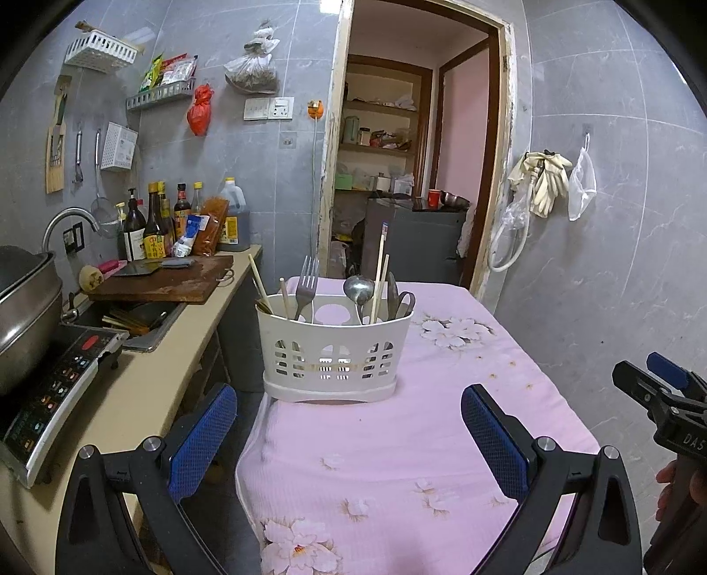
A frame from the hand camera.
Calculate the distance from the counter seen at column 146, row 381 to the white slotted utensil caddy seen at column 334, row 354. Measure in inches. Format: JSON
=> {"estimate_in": 11.3}
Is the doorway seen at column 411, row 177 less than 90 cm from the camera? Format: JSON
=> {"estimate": false}
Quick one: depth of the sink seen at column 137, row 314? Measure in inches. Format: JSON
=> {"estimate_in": 18.9}
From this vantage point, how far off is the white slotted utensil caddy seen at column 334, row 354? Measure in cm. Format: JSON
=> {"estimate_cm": 31.0}
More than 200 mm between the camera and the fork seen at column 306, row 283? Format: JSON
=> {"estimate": true}
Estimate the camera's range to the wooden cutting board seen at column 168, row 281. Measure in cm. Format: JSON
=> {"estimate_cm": 54.3}
